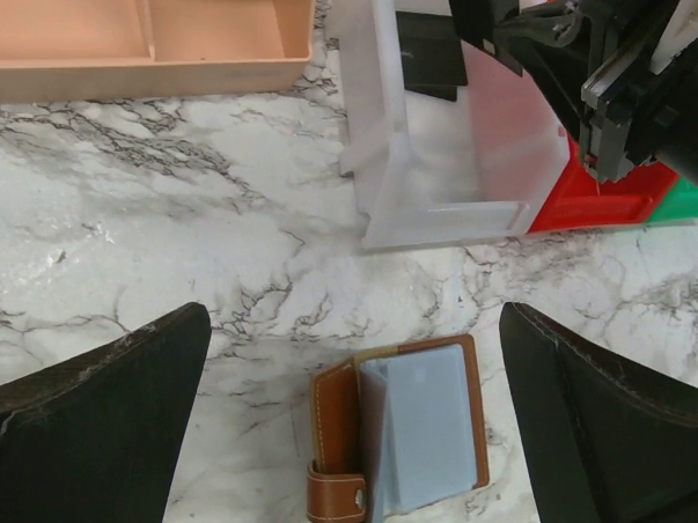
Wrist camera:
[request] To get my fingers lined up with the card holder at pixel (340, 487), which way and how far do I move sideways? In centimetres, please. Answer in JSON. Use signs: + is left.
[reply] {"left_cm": 1.2}
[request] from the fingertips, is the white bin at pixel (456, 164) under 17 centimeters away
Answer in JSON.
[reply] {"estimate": false}
